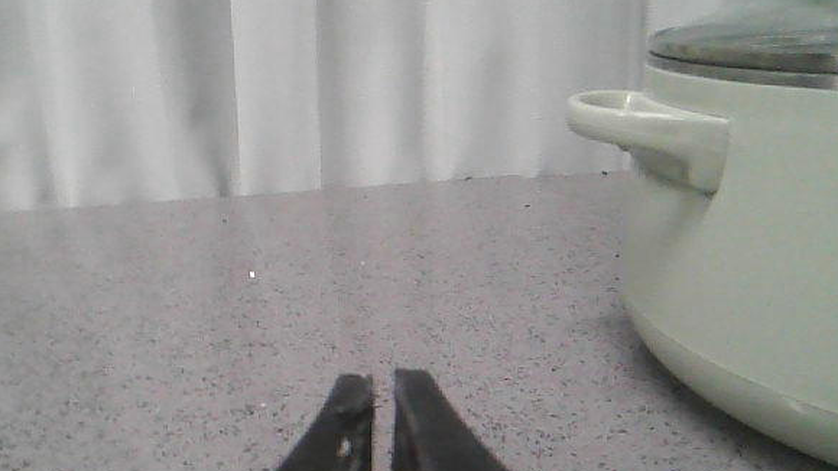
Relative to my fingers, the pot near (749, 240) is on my right.
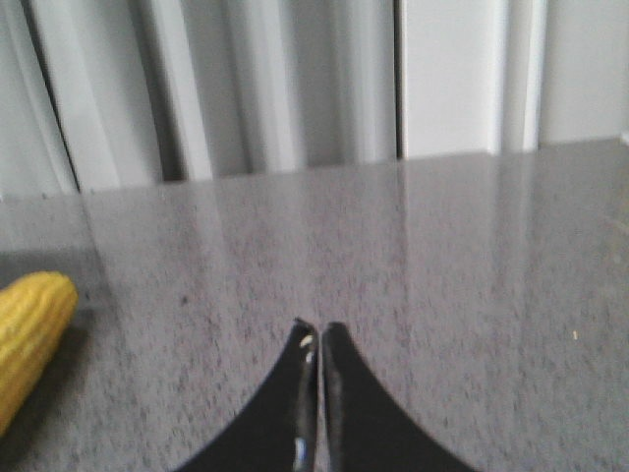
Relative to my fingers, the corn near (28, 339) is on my left.
